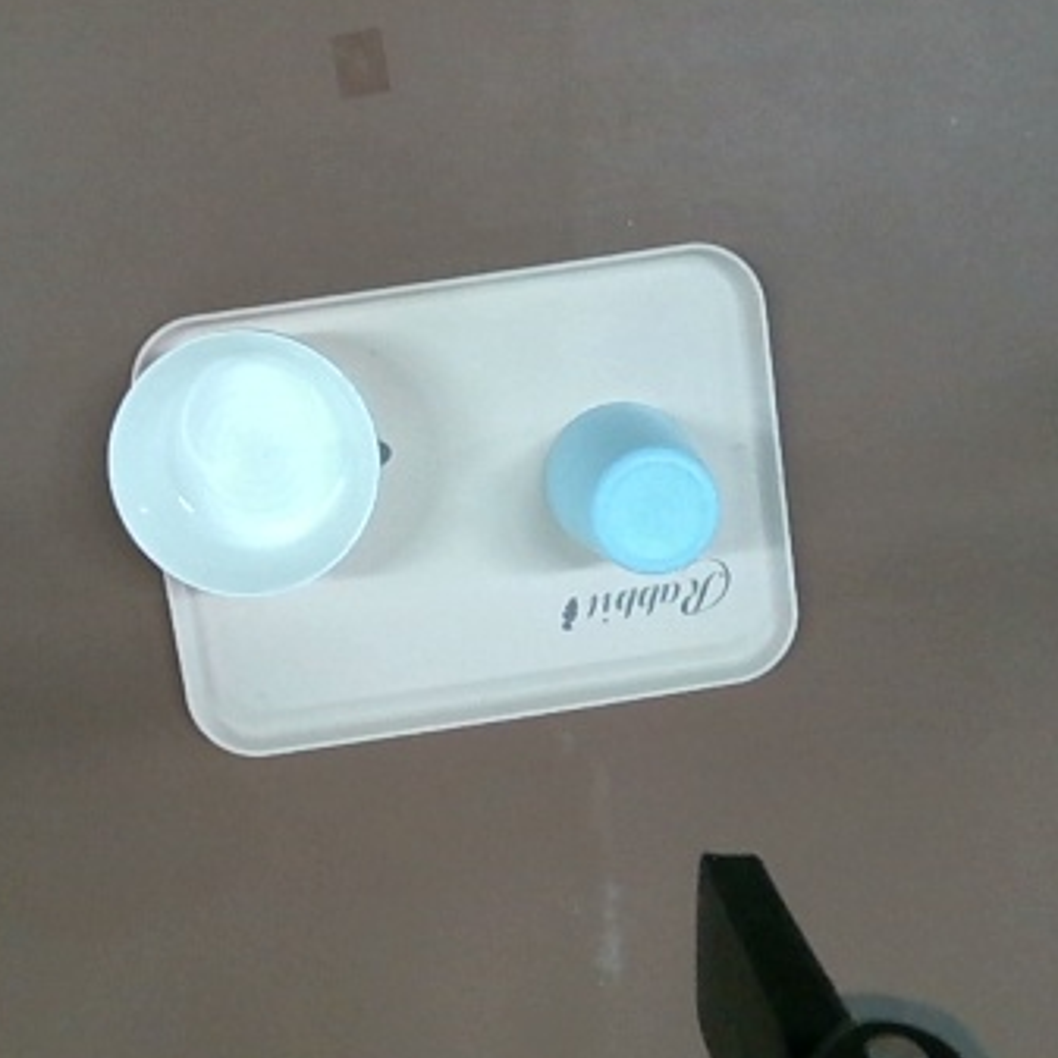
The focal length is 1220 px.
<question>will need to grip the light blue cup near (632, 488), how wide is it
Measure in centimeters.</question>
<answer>~6.2 centimeters</answer>
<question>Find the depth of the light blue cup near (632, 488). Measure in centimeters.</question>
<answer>~51.4 centimeters</answer>
